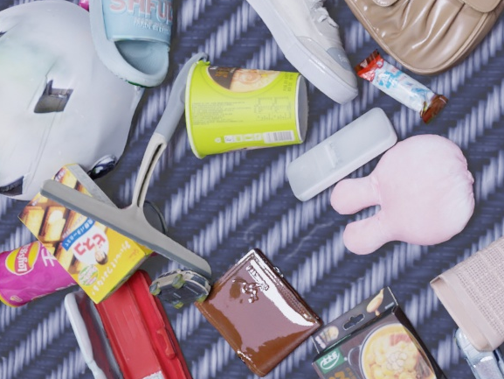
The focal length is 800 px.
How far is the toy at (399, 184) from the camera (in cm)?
88.7
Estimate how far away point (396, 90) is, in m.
0.888
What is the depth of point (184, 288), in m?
0.922
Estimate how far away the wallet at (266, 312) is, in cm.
93.8
